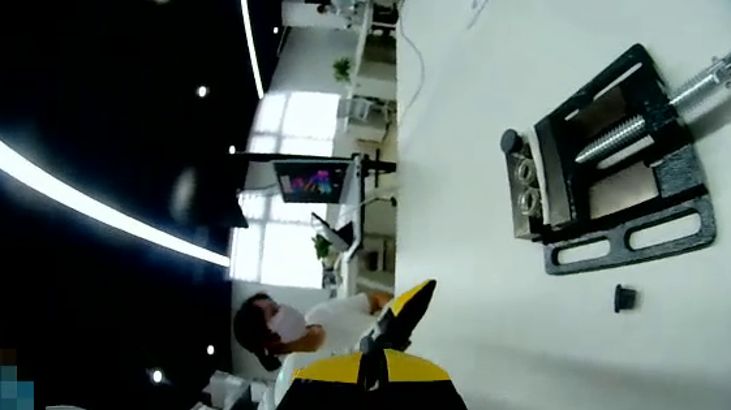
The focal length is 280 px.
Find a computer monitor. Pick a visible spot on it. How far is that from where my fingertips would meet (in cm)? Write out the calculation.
Where the fingertips would meet: at (373, 348), depth: about 12.5 cm
Computer monitor: at (306, 180), depth: about 89.6 cm
Forward = object depth - fingertip depth = 89.6 - 12.5 = 77.1 cm
Right of the fingertips: about -19.8 cm
Down from the fingertips: about -20.1 cm
Straight-line distance = sqrt(forward^2 + right^2 + down^2) = sqrt(77.1^2 + (-19.8)^2 + (-20.1)^2) = 82.1 cm
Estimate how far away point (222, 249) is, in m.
4.030
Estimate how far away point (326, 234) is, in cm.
93.6
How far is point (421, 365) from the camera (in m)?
0.092
